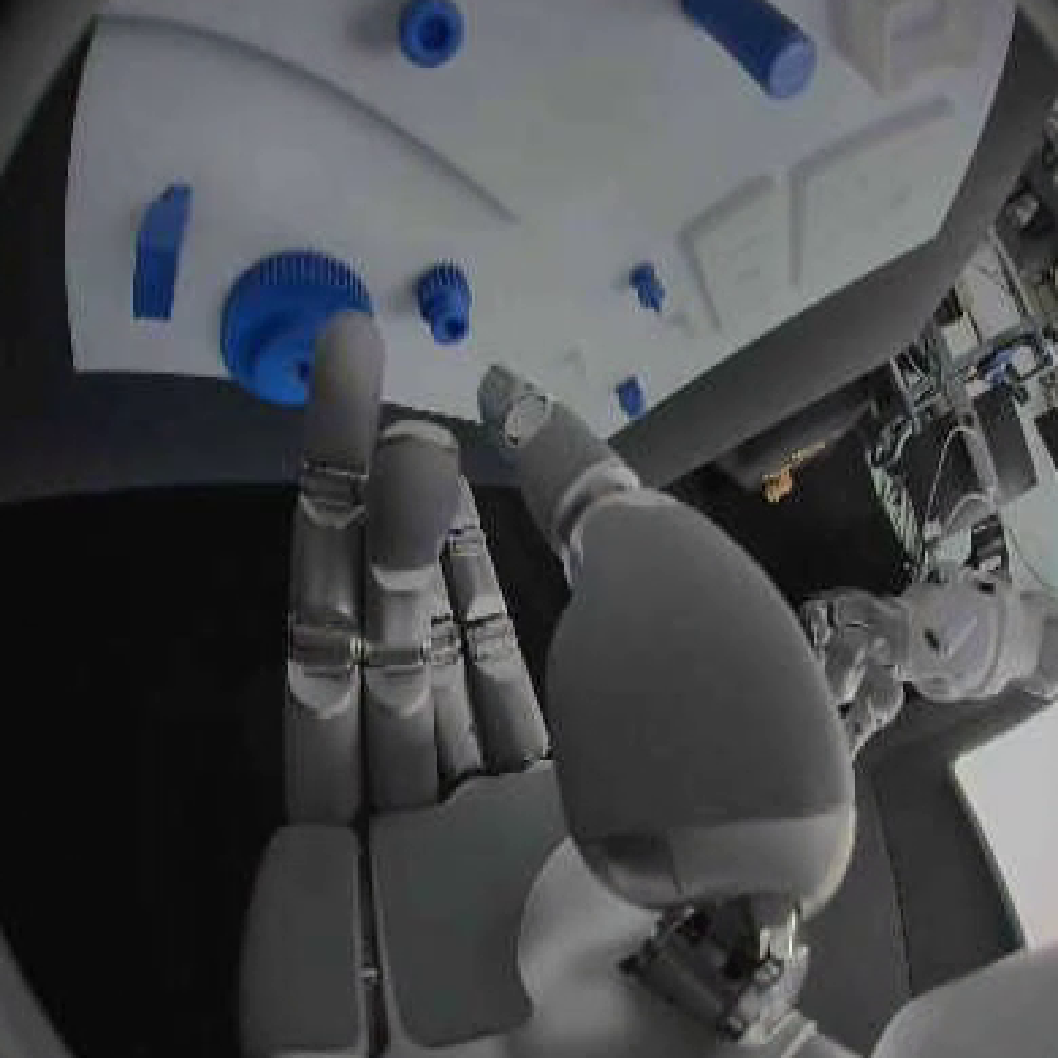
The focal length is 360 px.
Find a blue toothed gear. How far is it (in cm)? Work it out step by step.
Position in the image: (443, 297)
Endpoints: (443, 264), (443, 343)
Size in the image = 343 - 264 = 79 px
True size ≈ 2.6 cm
Depth = focal length · true size / size in the image = 360 · 2.6 / 79 = 11.8 cm
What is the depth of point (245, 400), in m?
0.136
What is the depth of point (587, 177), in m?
0.104
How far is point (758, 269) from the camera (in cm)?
17.2
